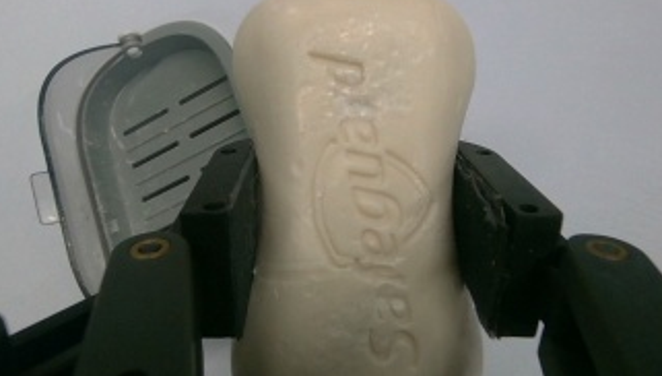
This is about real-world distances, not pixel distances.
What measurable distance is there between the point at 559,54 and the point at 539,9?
28mm

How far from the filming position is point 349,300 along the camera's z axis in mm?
75

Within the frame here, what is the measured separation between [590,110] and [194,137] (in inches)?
7.62

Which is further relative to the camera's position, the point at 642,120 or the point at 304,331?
the point at 642,120

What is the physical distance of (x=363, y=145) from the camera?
0.08 meters

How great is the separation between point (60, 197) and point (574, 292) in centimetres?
15.7

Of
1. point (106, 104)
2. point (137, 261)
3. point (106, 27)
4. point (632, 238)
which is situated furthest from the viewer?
point (106, 27)

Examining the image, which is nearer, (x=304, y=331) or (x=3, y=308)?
(x=304, y=331)

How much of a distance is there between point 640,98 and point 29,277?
1.026 feet

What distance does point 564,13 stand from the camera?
0.24 meters

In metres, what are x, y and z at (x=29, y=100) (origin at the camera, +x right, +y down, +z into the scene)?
(-0.156, -0.045, 0.227)

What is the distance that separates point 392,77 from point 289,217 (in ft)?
0.10

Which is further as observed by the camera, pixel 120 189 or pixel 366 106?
pixel 120 189

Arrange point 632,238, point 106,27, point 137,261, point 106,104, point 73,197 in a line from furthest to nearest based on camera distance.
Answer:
point 106,27 → point 632,238 → point 106,104 → point 73,197 → point 137,261

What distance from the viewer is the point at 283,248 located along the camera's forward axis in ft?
0.26

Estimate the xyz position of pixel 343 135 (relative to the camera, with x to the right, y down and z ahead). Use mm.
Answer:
(2, -9, 77)

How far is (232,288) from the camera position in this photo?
0.07m

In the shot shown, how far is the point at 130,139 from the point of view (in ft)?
0.63

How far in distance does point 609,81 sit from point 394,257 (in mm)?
213

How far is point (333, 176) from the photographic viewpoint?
0.251 ft

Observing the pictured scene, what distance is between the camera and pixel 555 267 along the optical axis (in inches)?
2.74

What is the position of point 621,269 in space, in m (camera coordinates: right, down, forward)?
(0.041, 0.011, 0.063)

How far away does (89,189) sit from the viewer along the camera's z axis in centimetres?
17.3
